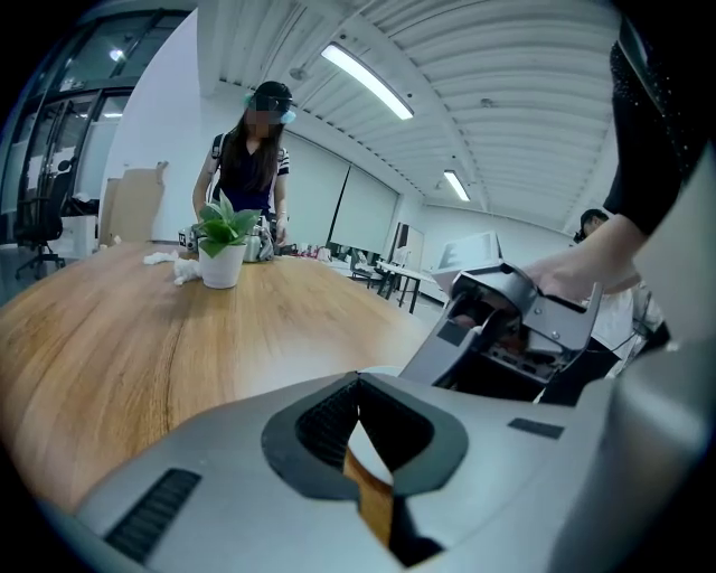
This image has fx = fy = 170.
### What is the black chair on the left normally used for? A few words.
Sitting at a desk

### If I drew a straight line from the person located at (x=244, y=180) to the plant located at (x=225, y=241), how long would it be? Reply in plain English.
I get 0.63 metres.

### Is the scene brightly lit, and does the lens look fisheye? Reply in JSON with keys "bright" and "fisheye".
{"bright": true, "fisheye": true}

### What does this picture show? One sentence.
A fisheye view over a gripper shows a wooden table with a potted plant, a person in a cap standing behind it, and another gripper device held at the right in a bright room.

